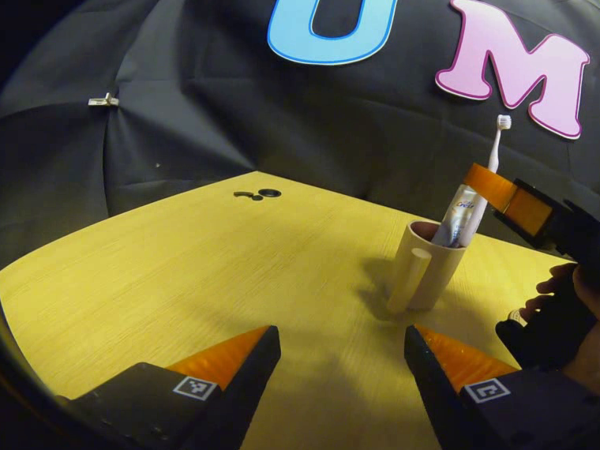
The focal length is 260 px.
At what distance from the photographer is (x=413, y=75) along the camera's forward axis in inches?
14.69

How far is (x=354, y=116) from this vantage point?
0.48 metres

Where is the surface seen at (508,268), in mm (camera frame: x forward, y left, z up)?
(348, -382, -99)

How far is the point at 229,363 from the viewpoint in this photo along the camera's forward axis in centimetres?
10.2

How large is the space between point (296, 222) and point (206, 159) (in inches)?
15.99

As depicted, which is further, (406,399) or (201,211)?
(201,211)

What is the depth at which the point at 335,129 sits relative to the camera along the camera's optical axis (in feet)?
1.71

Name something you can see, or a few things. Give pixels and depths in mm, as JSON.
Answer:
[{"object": "toothpaste tube", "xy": [463, 215], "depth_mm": 218}, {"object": "beige cup", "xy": [424, 267], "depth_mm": 207}]

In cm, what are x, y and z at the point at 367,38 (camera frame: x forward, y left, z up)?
(36.0, -11.1, 42.3)

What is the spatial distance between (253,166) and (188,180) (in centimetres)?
20.4

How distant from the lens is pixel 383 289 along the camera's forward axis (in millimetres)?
296

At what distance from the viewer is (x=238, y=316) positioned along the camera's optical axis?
23.3 centimetres

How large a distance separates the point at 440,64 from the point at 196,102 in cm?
61.3

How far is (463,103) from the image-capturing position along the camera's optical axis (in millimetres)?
358

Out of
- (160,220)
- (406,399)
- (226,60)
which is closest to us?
(406,399)

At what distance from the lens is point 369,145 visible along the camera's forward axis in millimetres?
509

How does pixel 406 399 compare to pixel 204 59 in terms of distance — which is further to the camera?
pixel 204 59

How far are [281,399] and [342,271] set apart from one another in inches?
8.11
